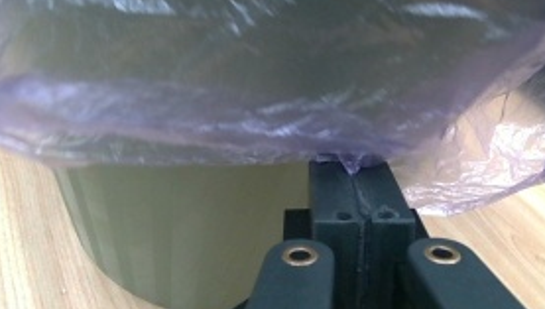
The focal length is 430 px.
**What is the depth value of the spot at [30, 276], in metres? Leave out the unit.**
0.198

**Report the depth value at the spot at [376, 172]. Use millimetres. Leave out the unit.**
98

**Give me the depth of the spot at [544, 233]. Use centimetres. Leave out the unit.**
28.7

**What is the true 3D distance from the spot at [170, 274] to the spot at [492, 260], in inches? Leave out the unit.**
7.8

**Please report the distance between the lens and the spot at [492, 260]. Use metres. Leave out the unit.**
0.260

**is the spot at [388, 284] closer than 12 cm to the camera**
yes

